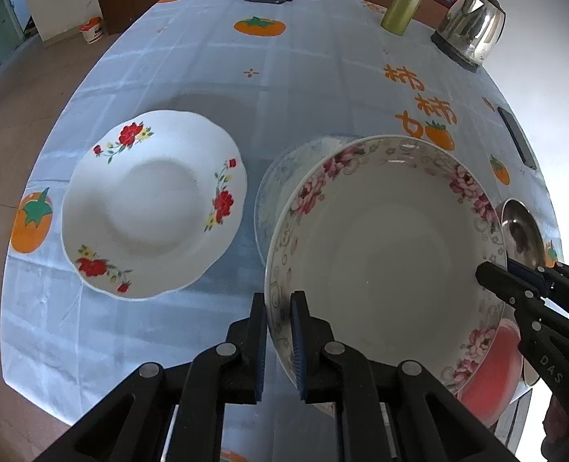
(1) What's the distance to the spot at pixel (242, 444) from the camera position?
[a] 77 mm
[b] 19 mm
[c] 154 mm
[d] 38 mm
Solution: c
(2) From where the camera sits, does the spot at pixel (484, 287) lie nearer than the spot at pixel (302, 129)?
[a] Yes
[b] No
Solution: a
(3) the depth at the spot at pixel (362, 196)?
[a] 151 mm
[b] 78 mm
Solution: a
